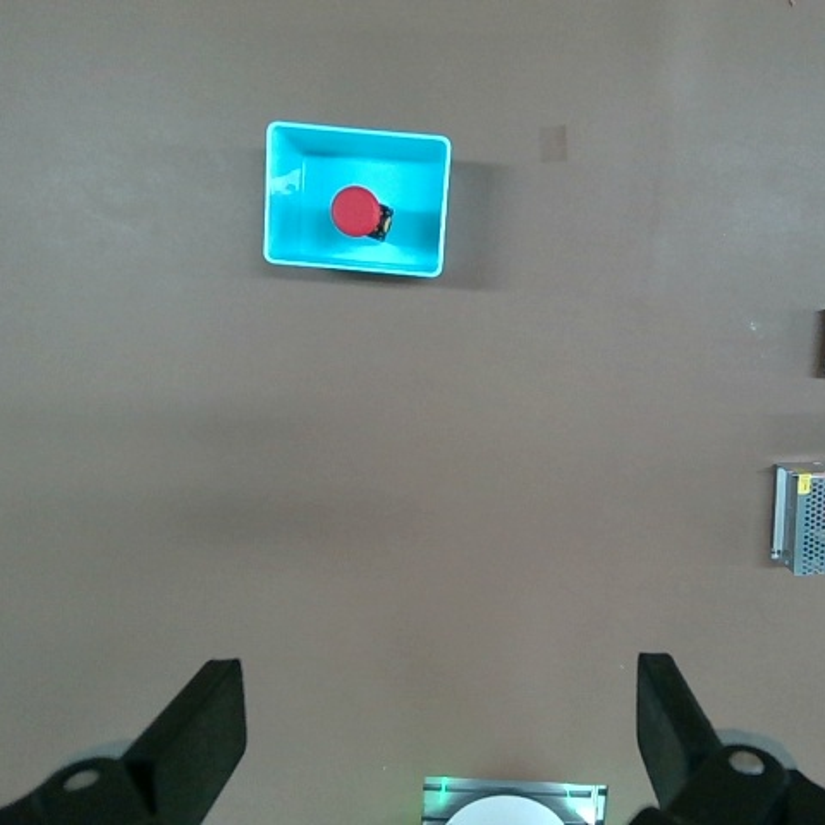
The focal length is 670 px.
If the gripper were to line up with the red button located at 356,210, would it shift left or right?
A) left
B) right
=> A) left
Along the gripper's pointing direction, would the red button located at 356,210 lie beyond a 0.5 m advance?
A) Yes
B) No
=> B) No
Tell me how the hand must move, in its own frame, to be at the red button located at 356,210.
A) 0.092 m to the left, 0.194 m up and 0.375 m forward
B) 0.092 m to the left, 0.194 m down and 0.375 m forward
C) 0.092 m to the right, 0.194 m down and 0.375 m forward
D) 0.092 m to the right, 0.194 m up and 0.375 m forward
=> A) 0.092 m to the left, 0.194 m up and 0.375 m forward
